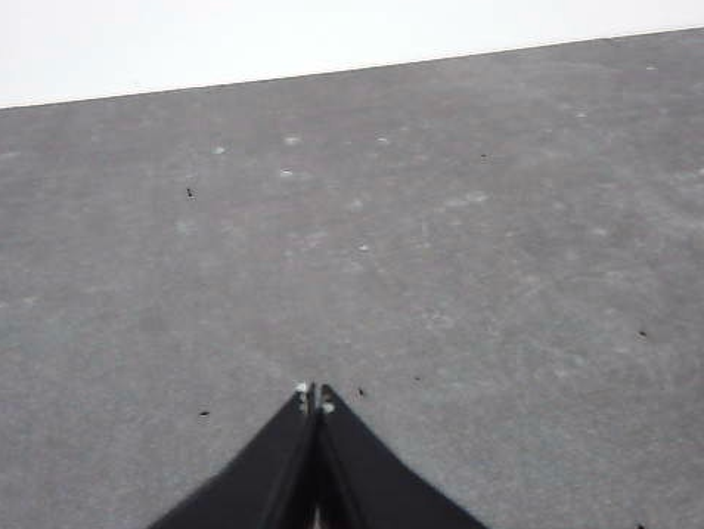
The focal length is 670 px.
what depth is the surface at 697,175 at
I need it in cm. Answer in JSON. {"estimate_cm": 50.1}
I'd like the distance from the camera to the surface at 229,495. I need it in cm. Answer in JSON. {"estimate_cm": 8.7}
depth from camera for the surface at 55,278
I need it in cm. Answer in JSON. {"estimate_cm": 40.4}
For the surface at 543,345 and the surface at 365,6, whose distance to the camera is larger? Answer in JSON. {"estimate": "surface at 365,6"}
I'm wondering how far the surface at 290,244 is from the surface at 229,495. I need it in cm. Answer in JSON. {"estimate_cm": 35.0}
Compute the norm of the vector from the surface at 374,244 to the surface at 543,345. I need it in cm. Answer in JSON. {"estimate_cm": 13.3}
